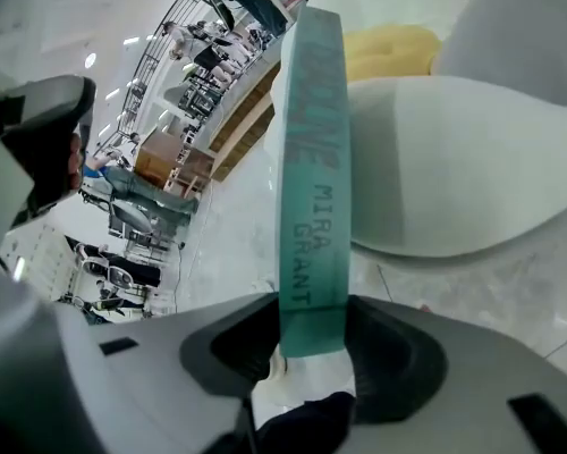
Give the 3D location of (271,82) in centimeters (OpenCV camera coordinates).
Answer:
(-12.2, -102.0, 99.1)

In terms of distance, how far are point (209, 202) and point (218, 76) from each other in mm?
2473

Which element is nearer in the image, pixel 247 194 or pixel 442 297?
pixel 442 297

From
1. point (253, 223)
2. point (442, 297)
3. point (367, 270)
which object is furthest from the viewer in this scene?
point (253, 223)

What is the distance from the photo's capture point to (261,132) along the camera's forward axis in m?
1.019

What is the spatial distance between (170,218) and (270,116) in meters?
1.466

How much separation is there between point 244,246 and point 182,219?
4.469 ft

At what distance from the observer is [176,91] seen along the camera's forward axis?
187.8 centimetres

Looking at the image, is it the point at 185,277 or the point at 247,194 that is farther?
the point at 185,277

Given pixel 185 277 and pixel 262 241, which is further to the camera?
pixel 185 277

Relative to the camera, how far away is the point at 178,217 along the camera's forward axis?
175.3 cm

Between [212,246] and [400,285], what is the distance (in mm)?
1054

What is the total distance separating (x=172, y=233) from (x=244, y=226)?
2.277m

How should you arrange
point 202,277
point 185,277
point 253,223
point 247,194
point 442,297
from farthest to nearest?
point 185,277
point 202,277
point 247,194
point 253,223
point 442,297

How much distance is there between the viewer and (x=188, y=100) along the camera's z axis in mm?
2180

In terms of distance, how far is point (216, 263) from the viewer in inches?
38.53

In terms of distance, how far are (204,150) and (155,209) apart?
2.594 ft

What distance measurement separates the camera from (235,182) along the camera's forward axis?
3.667ft

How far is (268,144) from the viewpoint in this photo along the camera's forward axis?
18.09 inches

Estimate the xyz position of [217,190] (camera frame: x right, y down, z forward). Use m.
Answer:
(-0.554, -0.296, 1.385)

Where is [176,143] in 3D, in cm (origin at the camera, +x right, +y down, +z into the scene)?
(-110.9, -80.6, 151.8)

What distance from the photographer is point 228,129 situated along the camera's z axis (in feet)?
4.198

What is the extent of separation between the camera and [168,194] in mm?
1620
